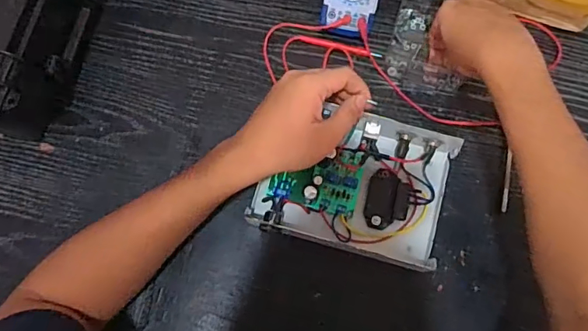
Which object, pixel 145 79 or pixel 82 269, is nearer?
pixel 82 269

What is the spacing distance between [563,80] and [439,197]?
0.221 m

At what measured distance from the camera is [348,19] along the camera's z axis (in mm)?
564

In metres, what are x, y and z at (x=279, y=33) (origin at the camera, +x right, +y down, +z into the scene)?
(-0.018, -0.166, 0.596)

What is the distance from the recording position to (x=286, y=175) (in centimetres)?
54.2

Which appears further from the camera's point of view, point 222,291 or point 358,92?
point 222,291

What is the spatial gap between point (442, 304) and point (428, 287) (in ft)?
0.075

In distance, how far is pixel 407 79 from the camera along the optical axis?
58.1cm

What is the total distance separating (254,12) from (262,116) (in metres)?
0.235

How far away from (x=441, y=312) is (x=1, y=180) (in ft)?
1.706

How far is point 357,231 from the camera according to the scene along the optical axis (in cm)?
52.8

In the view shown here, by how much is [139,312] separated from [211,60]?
307 mm

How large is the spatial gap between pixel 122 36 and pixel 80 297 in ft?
1.055

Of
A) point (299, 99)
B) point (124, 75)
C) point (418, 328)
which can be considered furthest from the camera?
point (124, 75)

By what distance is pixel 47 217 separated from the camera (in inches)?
21.39

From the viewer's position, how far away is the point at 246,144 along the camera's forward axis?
0.419m

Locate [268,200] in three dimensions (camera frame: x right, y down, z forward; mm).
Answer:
(-28, 39, 525)

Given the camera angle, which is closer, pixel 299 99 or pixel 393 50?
pixel 299 99

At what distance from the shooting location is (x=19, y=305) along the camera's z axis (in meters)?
0.417

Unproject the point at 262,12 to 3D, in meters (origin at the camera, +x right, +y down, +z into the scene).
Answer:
(-0.040, -0.196, 0.607)

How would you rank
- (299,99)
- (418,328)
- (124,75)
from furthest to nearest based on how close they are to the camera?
(124,75) → (418,328) → (299,99)

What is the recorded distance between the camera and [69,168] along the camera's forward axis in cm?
55.2

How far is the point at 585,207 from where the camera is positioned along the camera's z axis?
38.3 centimetres
